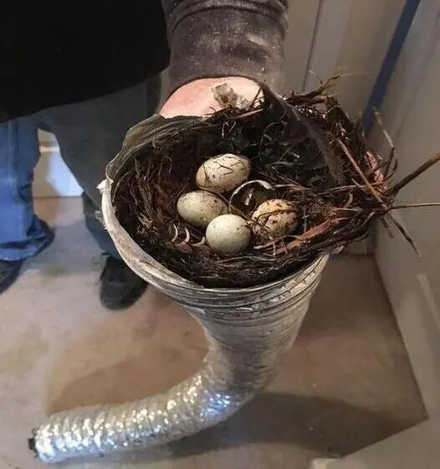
Q: How far away from the viewer does the aluminum ducting sit? Use mm. A rough figure will do. Tell me briefly.
A: 836 mm from the camera.
